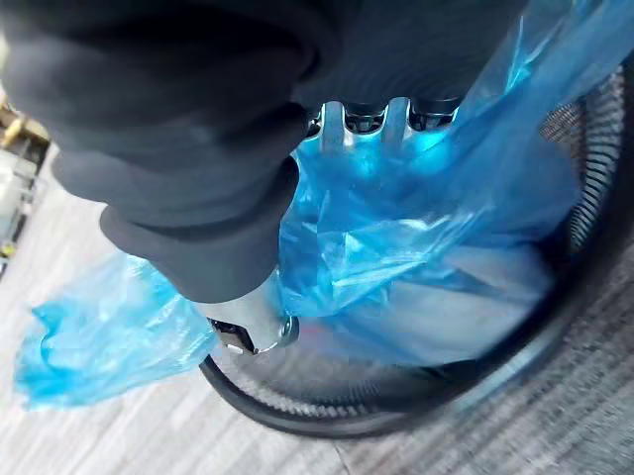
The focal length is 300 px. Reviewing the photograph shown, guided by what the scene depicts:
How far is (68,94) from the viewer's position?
1.48 inches

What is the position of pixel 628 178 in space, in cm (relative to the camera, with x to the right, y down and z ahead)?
(13.6, -3.0, 12.4)

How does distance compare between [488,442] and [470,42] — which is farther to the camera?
[488,442]

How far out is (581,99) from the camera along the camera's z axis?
0.448 ft

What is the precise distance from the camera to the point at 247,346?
4.64 inches

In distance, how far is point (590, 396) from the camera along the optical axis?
0.178 meters

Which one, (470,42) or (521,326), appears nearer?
(470,42)

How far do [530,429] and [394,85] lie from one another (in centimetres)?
23.1

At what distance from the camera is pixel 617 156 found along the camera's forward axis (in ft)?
0.414

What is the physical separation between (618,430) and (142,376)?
26.7 centimetres

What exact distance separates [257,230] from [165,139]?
0.098 feet

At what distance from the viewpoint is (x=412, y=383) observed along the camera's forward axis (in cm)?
16.0

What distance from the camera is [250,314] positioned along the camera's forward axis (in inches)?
4.09

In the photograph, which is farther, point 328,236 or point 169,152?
point 328,236

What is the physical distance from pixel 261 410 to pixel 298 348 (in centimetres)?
4.7

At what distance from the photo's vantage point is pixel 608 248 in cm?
11.9

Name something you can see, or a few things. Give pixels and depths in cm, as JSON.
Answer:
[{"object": "small bin", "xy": [593, 168], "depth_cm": 13.3}]

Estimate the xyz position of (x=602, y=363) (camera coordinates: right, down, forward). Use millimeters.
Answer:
(180, 71, 180)
